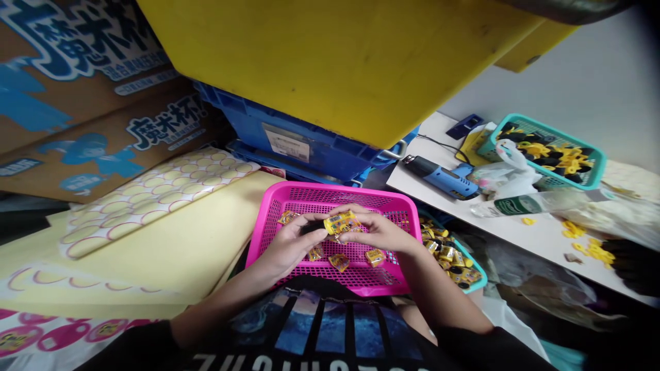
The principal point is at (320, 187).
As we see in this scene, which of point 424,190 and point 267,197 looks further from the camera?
point 424,190

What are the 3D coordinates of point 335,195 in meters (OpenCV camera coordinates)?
(0.036, 0.025, 0.394)

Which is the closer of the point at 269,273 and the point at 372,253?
the point at 269,273

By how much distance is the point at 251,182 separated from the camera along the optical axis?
43.1 centimetres

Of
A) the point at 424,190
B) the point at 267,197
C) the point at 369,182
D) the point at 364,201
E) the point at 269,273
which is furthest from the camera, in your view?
the point at 369,182

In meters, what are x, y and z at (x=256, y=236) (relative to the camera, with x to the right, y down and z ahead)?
(-0.115, 0.117, 0.292)

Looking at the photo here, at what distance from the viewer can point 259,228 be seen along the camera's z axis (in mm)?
297

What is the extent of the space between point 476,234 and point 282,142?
895 mm

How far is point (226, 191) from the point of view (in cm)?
39.3

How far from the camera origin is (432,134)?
0.655 meters

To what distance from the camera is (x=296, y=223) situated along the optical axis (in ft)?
0.834

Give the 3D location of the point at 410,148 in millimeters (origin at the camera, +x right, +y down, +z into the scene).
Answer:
(354, -199, 633)

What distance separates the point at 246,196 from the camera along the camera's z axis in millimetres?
399

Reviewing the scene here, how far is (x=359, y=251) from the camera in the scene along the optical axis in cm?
41.2

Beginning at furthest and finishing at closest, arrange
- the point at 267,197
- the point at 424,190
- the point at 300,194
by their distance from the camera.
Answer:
the point at 424,190 > the point at 300,194 > the point at 267,197

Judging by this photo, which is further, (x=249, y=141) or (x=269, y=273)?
(x=249, y=141)

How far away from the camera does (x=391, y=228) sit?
237 millimetres

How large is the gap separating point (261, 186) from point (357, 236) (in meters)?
0.304

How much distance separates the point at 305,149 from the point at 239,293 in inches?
13.61

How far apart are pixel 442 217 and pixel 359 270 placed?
49.4 centimetres

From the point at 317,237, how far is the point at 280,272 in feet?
0.261

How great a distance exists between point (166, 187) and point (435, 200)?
76.3 cm

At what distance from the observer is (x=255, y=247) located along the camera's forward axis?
28.3 cm
